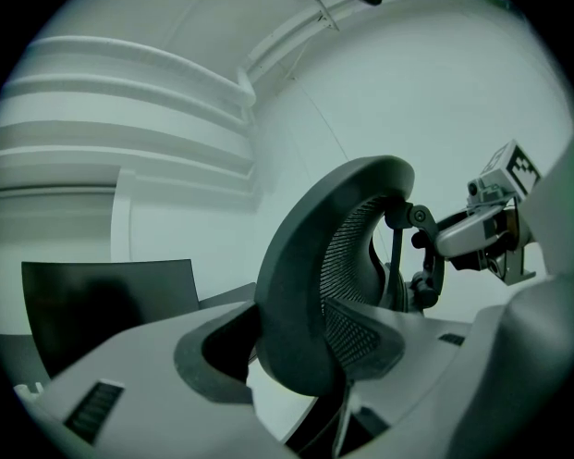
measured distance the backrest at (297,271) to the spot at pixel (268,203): 1.141m
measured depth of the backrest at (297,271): 0.094m
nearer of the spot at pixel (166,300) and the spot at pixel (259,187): the spot at pixel (166,300)
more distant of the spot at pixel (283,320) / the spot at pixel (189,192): the spot at pixel (189,192)
